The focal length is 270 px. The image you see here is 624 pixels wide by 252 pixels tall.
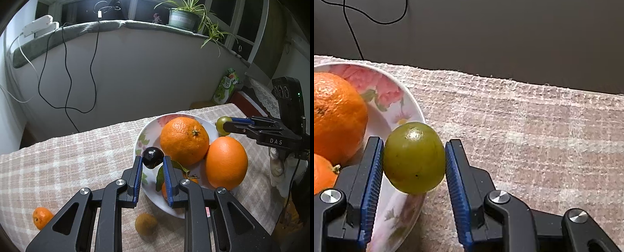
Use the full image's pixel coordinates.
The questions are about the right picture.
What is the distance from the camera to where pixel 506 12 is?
18.93 inches

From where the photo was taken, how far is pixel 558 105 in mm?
204

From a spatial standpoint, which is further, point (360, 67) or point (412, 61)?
point (412, 61)

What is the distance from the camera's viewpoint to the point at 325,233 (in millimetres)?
63

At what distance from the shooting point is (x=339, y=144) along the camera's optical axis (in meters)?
0.15

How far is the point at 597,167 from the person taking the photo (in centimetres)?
17.5

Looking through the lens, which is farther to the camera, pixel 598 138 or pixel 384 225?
pixel 598 138

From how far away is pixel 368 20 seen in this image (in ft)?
1.84

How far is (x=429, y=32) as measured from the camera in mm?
561

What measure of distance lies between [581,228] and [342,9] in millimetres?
643

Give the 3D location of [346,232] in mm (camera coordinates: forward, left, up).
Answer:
(69, 34, -33)

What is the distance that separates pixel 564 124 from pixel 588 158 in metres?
0.03

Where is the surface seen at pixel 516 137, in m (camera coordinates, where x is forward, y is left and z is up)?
(0.192, -0.035, -0.009)

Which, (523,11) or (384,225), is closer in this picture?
(384,225)

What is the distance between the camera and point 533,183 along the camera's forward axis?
0.574 ft

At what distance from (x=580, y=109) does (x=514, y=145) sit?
0.06 m

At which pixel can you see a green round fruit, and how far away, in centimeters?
(414, 157), 11.5 centimeters

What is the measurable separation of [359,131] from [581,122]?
0.16 meters
